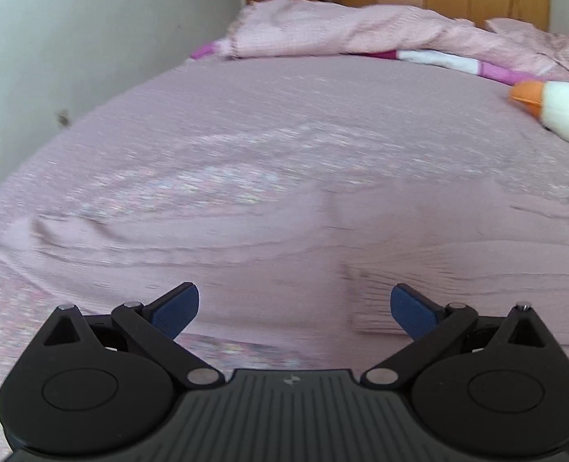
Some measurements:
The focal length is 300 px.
i need the depth for the wall at (71,43)
A rough figure will do.
approximately 1.24 metres
Can you estimate how far the crumpled pink quilt at (355,30) is from the wall at (71,43)? A rough figure will do.
approximately 1.68 metres
What depth would a depth sensor at the camera report for the crumpled pink quilt at (355,30)? A rough figure will do.
approximately 0.84 metres
Find the real distance, not the image one, between the surface at (268,206) and the surface at (416,173). A rough figure will do.
approximately 0.18 metres
